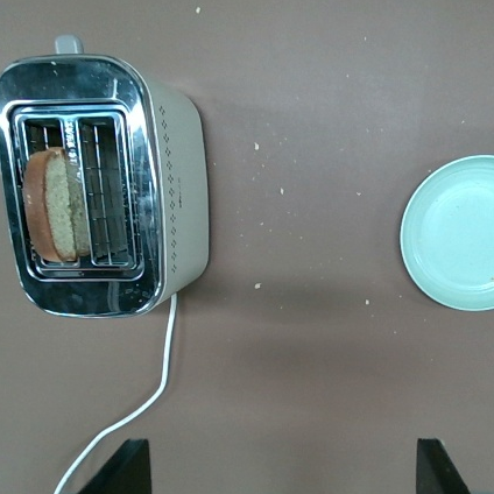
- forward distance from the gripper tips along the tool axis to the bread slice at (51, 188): 24 centimetres.
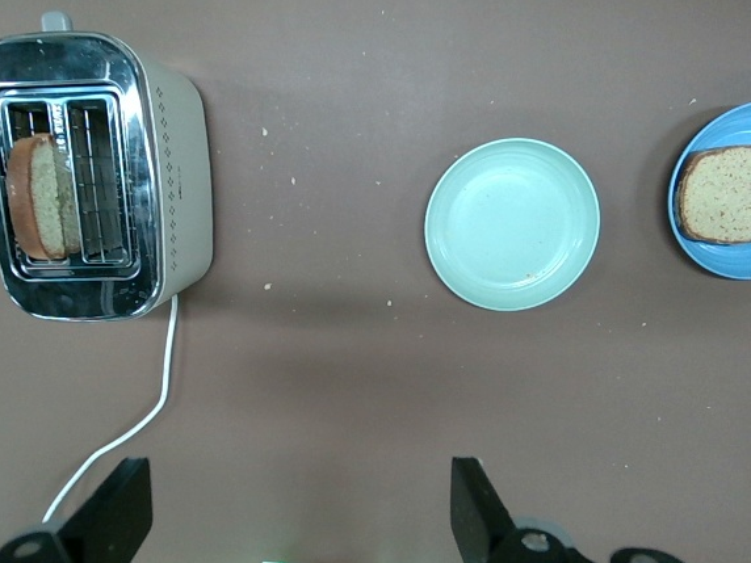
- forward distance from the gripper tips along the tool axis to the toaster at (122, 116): 27 centimetres.
